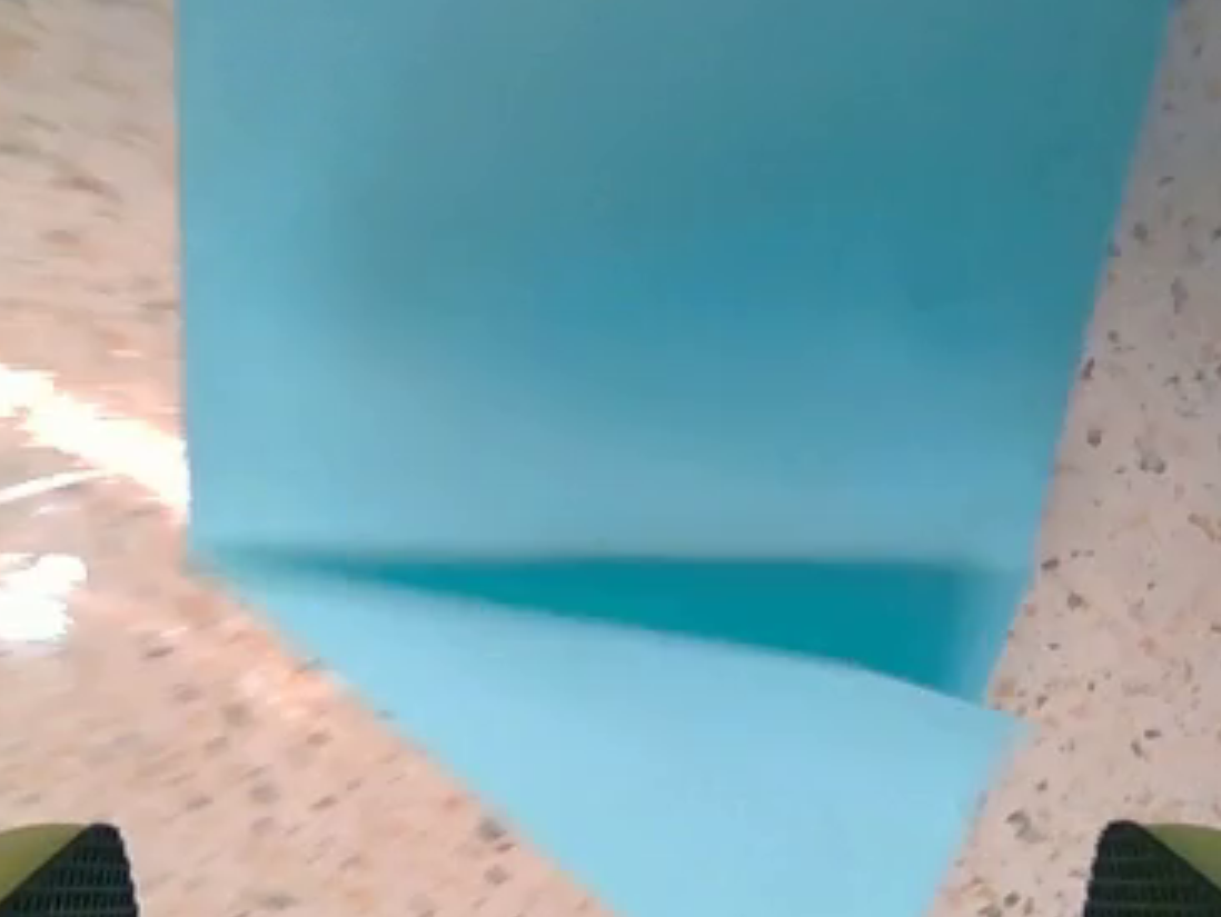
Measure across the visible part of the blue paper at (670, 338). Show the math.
Actual span ≈ 11.6 cm
Opposite edges: (188, 338), (1079, 338)
Span in pixels = 1079 - 188 = 891 px
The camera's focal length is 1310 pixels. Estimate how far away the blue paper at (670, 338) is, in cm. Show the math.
Distance from the camera = focal length × actual span / span in pixels = 1310 × 11.6 / 891 = 17.1 cm
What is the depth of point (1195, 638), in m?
0.179
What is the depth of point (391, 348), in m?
0.171
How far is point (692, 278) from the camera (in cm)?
16.8
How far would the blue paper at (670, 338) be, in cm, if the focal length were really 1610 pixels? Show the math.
Distance from the camera = focal length × actual span / span in pixels = 1610 × 11.6 / 891 = 21.0 cm
